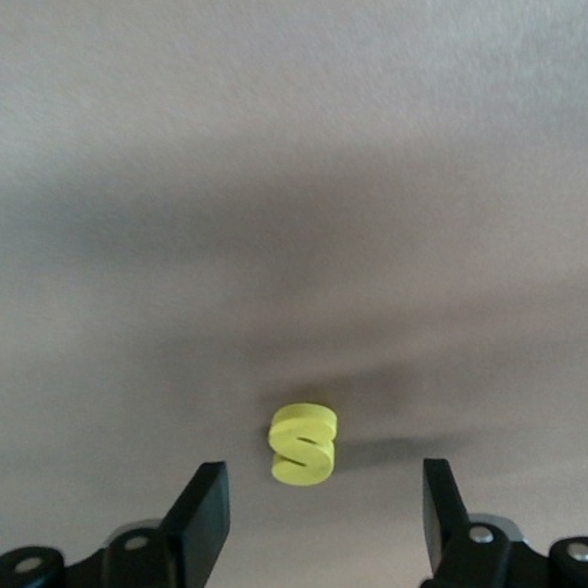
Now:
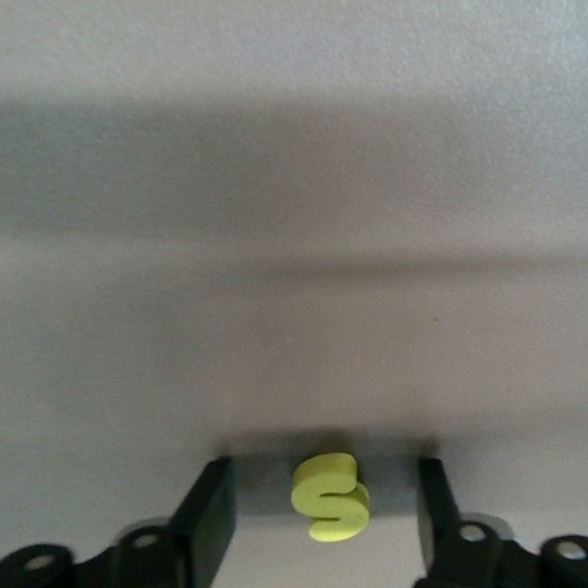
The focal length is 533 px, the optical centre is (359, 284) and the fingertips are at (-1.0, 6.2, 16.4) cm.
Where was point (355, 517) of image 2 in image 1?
[321, 466]
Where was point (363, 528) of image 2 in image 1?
[329, 475]
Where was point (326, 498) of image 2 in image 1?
[306, 444]
